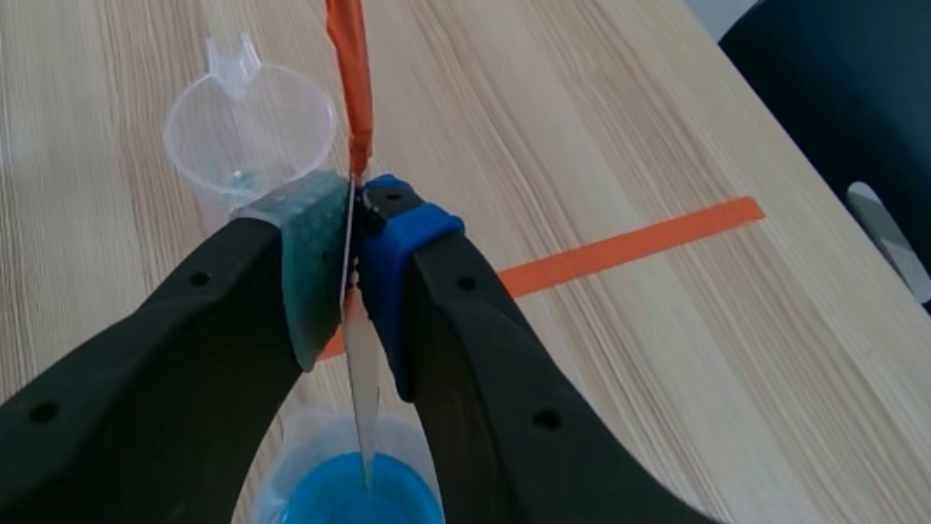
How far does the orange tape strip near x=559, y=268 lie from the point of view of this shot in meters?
Its depth is about 0.446 meters.
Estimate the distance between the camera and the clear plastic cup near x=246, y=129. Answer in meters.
About 0.431 meters.
